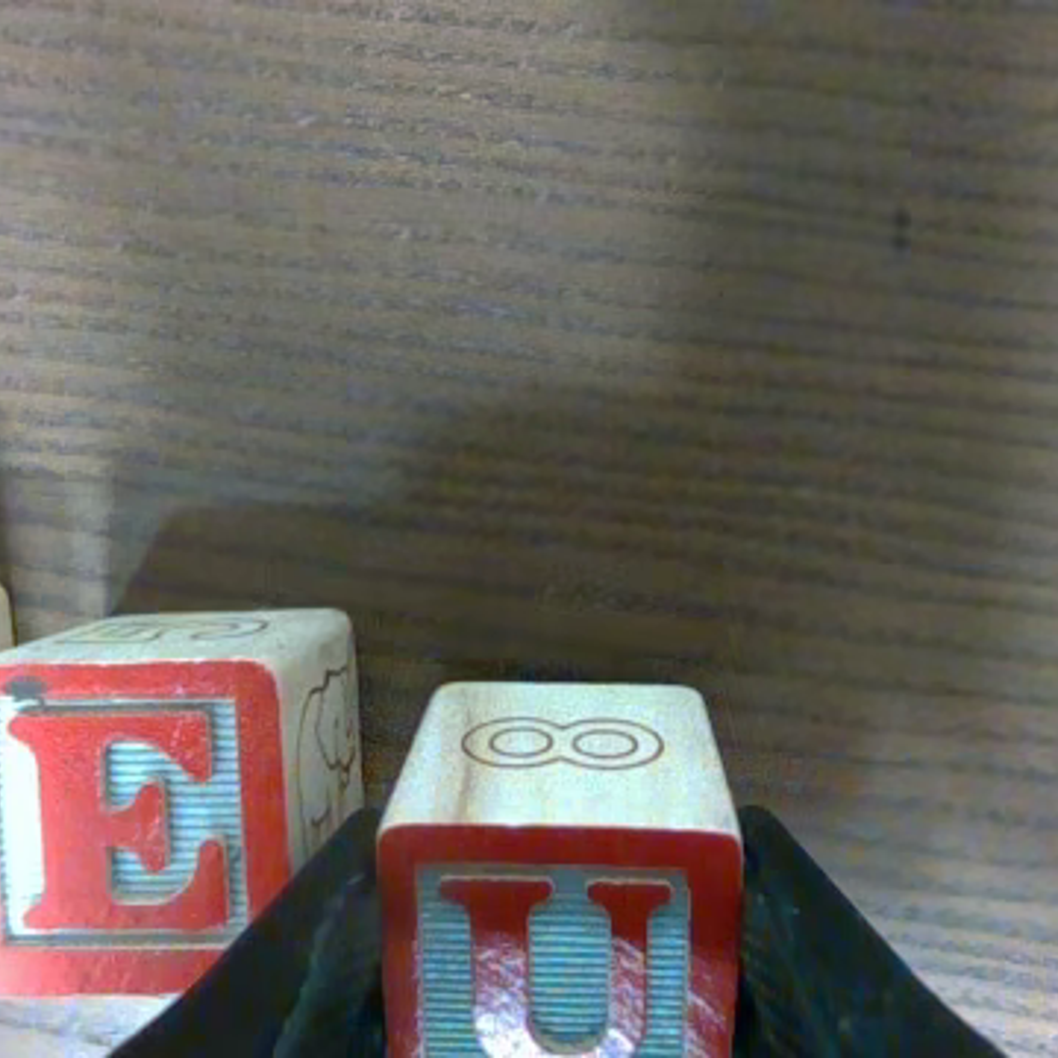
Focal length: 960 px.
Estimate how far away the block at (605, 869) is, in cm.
7.4
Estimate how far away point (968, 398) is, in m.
0.108
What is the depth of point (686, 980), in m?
0.074
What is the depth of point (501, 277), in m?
0.109
